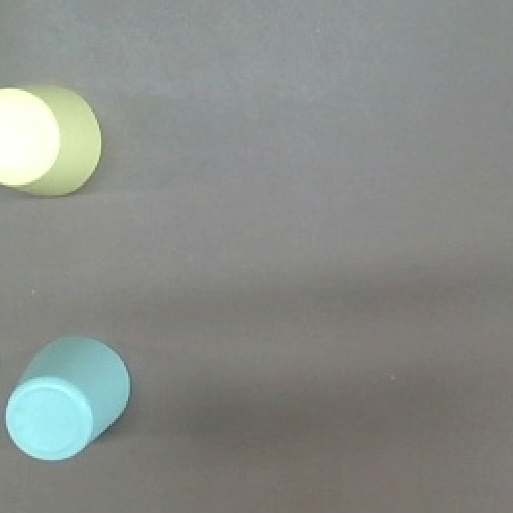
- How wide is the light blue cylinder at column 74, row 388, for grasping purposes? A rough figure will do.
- about 3 inches
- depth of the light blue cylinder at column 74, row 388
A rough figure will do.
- about 20 inches
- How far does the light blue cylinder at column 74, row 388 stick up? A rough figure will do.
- about 3 inches
